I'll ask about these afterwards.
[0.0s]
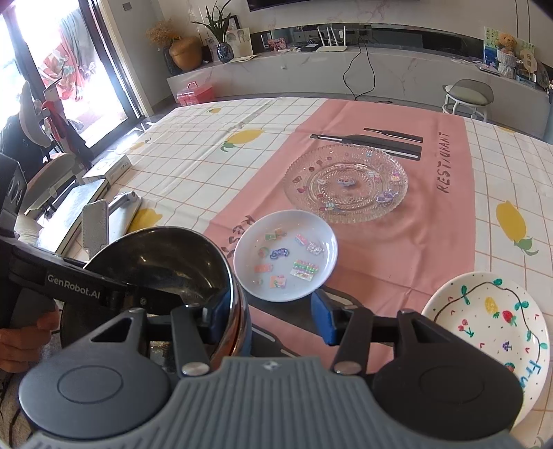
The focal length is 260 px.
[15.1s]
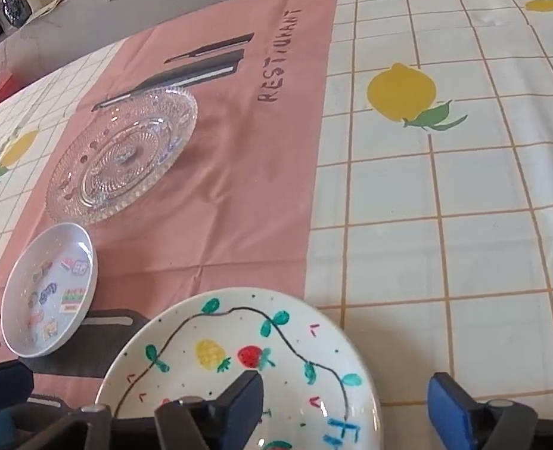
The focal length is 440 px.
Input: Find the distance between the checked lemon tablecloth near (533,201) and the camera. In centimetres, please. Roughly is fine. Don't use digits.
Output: twenty-one centimetres
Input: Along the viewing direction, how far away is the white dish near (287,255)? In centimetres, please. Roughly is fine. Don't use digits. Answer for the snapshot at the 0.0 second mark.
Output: twenty-five centimetres
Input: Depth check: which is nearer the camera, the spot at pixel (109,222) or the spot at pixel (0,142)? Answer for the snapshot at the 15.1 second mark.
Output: the spot at pixel (109,222)
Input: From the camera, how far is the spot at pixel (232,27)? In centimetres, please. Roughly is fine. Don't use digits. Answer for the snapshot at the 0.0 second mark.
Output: one hundred sixty-two centimetres
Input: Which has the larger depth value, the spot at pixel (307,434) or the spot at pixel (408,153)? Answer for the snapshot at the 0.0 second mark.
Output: the spot at pixel (408,153)
